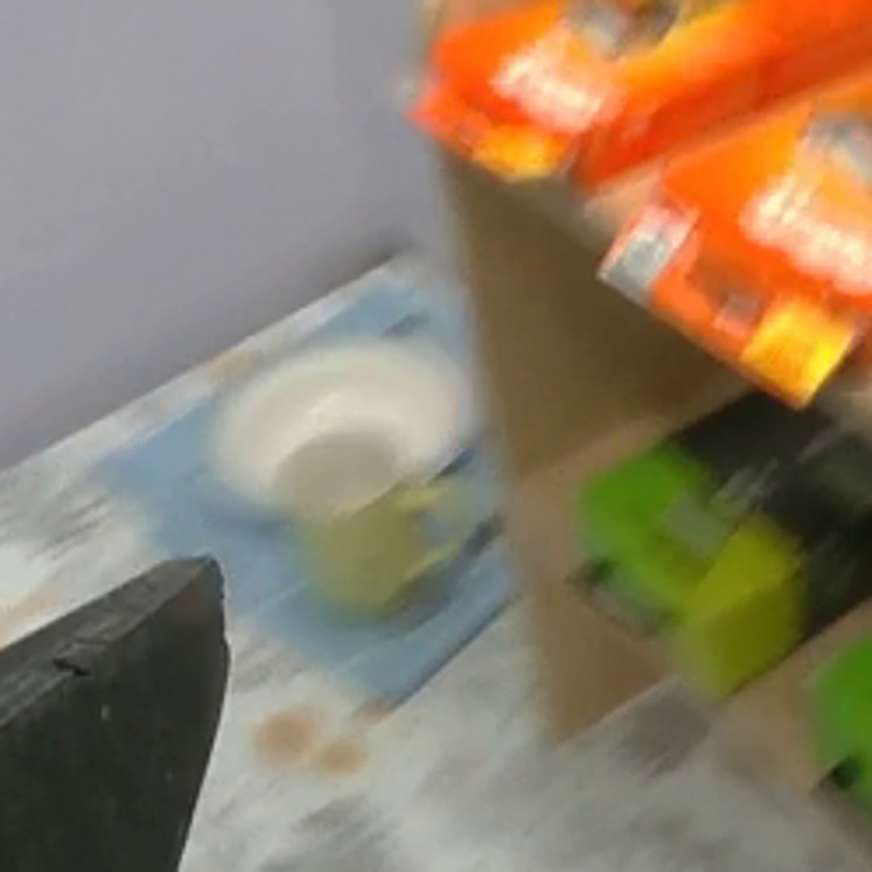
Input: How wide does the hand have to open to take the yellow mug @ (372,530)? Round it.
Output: 0.12 meters
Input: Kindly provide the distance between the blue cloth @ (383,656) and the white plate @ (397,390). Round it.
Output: 0.25 meters
